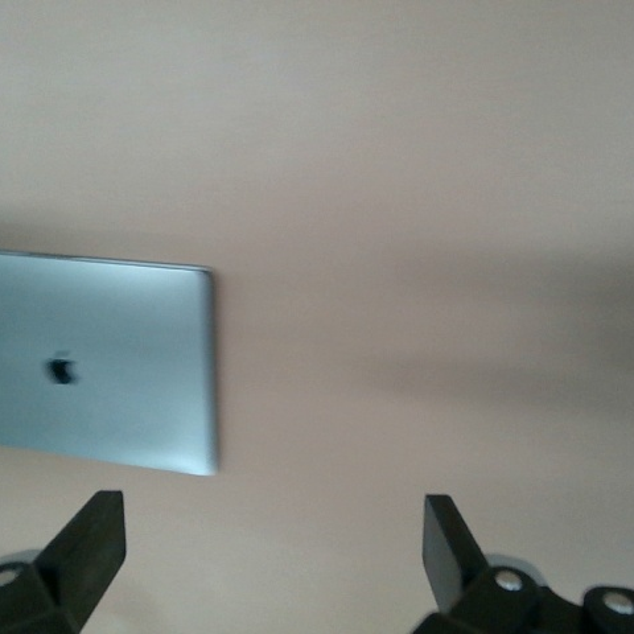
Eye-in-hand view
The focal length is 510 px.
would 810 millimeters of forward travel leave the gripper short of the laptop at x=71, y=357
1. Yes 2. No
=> 2
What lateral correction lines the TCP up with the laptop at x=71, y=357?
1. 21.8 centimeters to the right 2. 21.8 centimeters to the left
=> 2
